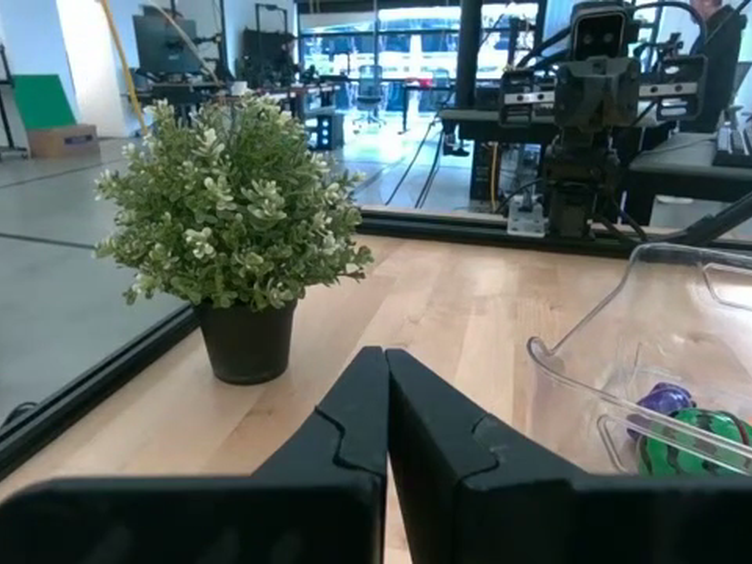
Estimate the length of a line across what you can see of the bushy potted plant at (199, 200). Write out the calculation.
True size: about 15.7 cm
Edge pixels: (134, 146), (305, 289)
Size in the image = sqrt((305 - 134)^2 + (289 - 146)^2) = 223 px
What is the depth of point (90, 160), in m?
5.349
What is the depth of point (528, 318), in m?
0.525
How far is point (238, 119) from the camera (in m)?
0.344
